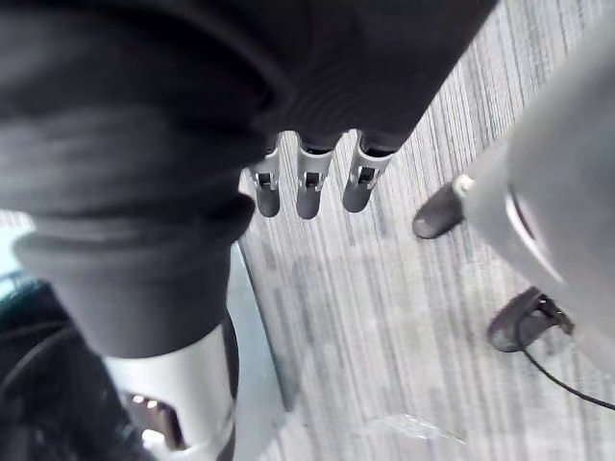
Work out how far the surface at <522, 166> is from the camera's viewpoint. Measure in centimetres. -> 16.1 cm
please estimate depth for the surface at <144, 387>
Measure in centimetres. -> 6.8 cm
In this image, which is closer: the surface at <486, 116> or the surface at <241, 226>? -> the surface at <241, 226>
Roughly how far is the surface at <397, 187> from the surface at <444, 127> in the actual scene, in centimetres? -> 13.6 cm
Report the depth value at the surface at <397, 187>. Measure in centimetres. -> 60.1 cm
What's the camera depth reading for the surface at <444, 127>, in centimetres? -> 54.7 cm
